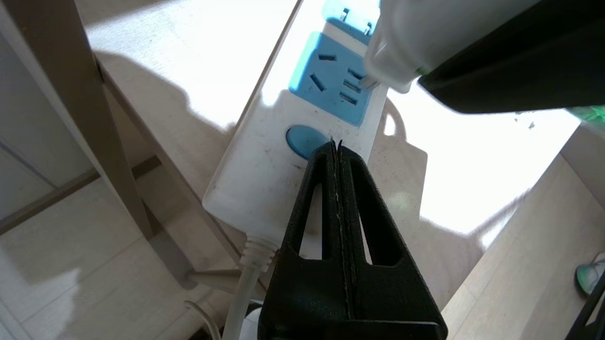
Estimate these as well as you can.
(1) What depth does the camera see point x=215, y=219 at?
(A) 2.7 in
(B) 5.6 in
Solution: B
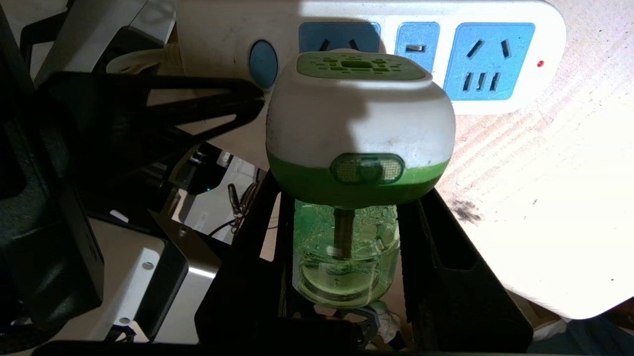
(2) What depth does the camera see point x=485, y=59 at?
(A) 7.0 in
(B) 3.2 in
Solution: A
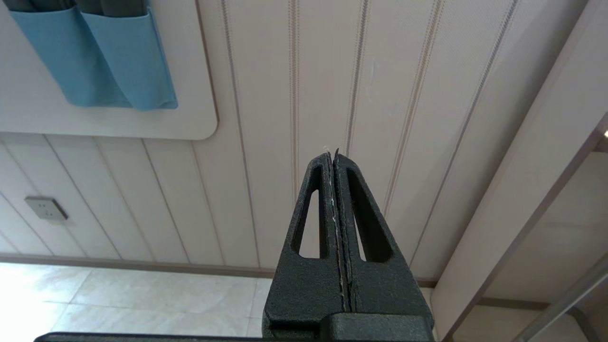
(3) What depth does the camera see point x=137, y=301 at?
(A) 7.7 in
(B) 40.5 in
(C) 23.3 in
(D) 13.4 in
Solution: B
